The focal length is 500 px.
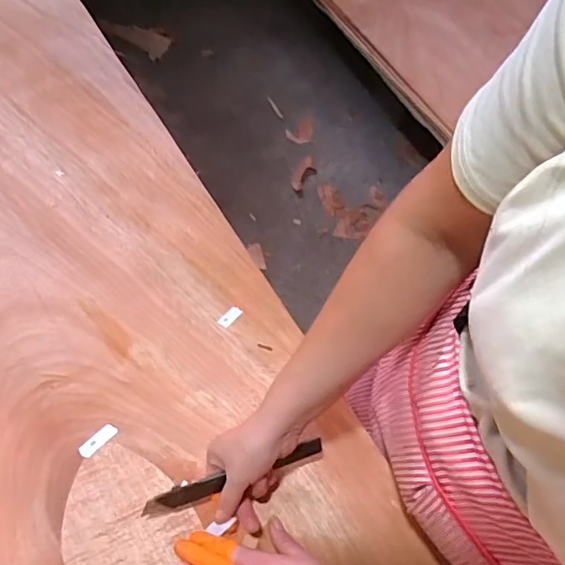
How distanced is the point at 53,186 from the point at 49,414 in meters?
0.332

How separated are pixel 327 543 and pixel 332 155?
1.541 metres

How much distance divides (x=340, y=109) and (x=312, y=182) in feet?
1.317

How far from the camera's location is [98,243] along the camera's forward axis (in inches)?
24.72

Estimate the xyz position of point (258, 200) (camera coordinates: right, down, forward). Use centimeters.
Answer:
(-8.5, -27.2, 170.4)

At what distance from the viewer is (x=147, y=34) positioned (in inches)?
86.44

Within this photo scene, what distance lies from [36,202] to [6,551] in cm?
42.8

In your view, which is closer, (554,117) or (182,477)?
(554,117)

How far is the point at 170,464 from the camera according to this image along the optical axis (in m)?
0.485

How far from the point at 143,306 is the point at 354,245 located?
44.76 inches

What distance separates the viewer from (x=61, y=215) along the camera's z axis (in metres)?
0.643

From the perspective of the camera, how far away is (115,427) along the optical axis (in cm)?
49.5

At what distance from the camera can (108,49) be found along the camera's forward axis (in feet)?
2.966

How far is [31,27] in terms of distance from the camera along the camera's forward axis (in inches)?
34.59

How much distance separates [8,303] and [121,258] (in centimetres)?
14.3

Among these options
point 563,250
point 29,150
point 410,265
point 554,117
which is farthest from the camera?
point 29,150

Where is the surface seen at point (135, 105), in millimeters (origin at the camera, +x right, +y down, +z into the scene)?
(-235, -279, 796)

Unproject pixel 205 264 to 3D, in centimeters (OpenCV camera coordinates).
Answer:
(-10.0, -2.2, 63.9)

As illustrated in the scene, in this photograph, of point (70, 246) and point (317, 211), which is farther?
point (317, 211)

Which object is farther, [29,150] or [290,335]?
[29,150]

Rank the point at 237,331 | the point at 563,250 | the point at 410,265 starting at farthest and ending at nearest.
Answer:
the point at 237,331
the point at 410,265
the point at 563,250

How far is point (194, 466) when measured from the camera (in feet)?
1.601

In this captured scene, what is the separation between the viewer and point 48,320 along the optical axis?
554 mm
